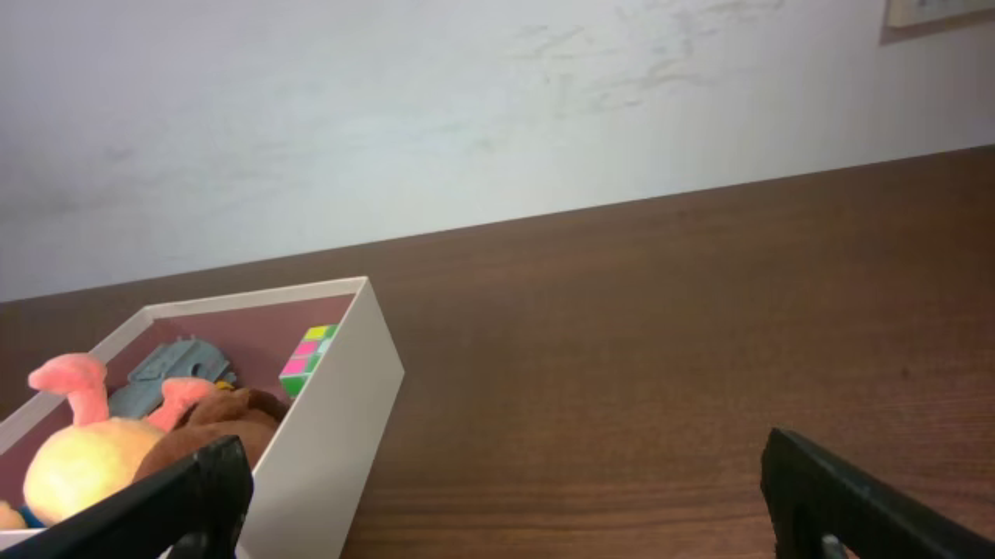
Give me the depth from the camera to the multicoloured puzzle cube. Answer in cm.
About 35.9 cm.
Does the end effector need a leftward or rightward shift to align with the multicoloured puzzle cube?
Hmm, left.
